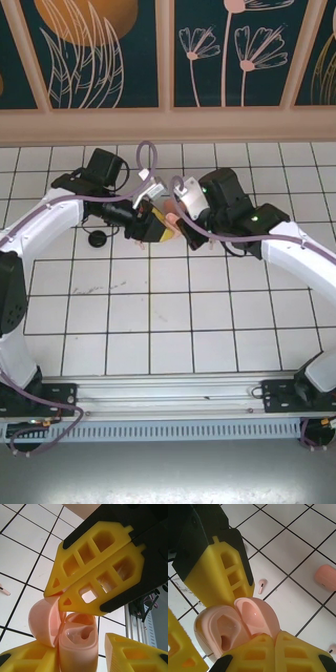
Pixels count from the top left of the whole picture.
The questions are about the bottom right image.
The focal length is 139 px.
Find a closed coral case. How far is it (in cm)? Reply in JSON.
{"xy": [329, 576], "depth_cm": 29.3}
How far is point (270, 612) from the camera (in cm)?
8.6
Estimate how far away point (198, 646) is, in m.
0.27
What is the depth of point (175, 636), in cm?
6.1
